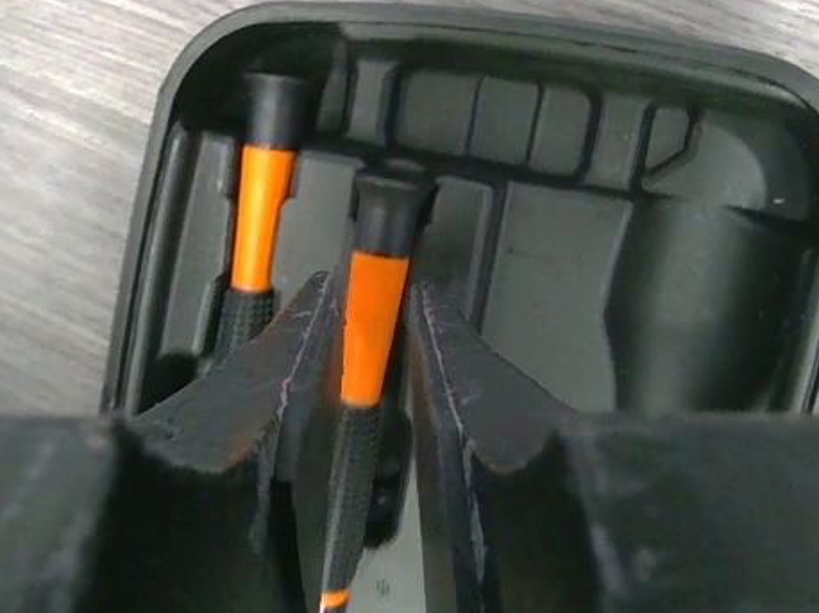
Given the black-orange driver handle @ [276, 92] and the larger screwdriver @ [392, 197], the object more distant from the gripper's fingertips is the black-orange driver handle.
compared to the black-orange driver handle @ [276, 92], the case @ [655, 251] is more to the right in this shot.
For the case @ [655, 251] versus the black-orange driver handle @ [276, 92] in the camera frame, the vertical direction is down.
